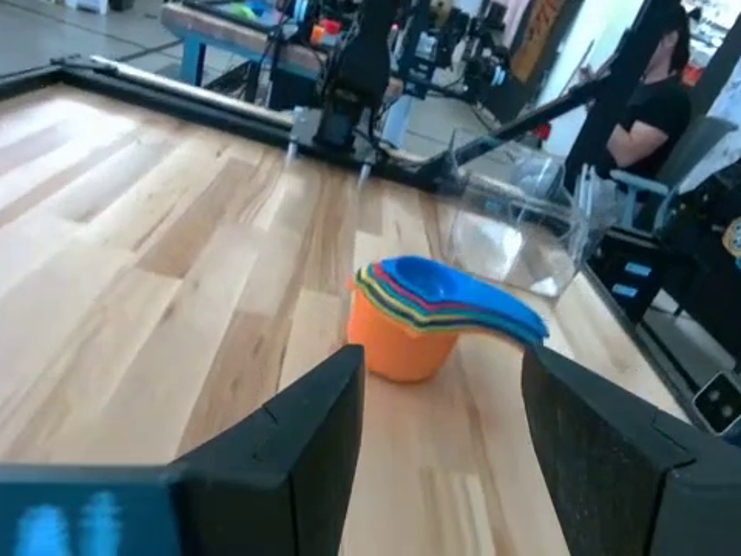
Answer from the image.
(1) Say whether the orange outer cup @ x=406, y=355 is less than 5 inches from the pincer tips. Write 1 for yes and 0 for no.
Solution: 0
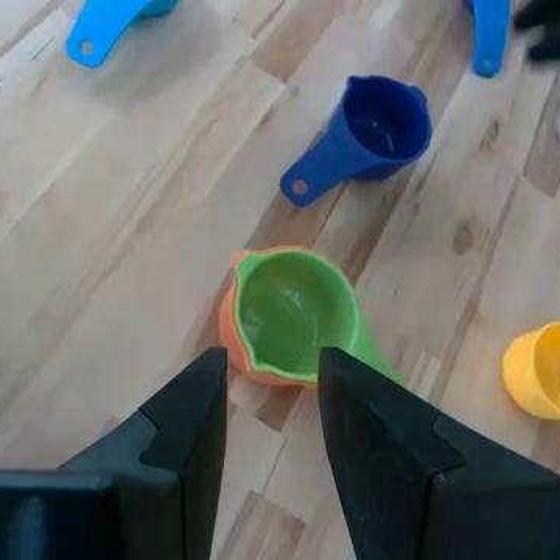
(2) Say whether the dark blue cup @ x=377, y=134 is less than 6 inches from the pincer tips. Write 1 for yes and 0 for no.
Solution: 0
